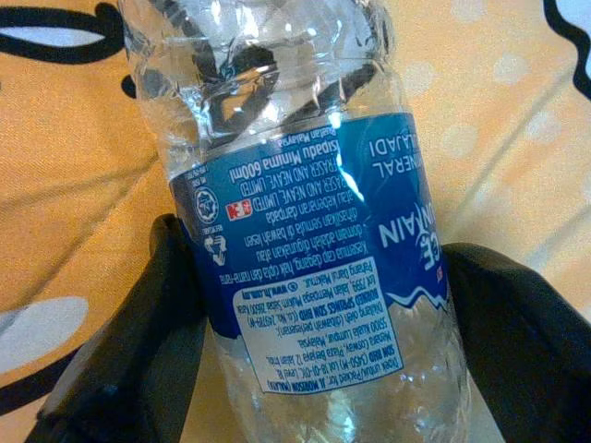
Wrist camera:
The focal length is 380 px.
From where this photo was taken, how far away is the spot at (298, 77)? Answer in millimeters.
I'd estimate 75 mm.
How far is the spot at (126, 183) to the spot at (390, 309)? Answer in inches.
It's about 3.1 in.
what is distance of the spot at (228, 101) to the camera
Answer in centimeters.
It's about 7.5 cm away.
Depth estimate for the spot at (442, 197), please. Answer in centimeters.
The depth is 11.8 cm.
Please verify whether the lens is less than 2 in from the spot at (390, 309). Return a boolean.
false
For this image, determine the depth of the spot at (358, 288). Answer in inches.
Looks like 2.8 in.
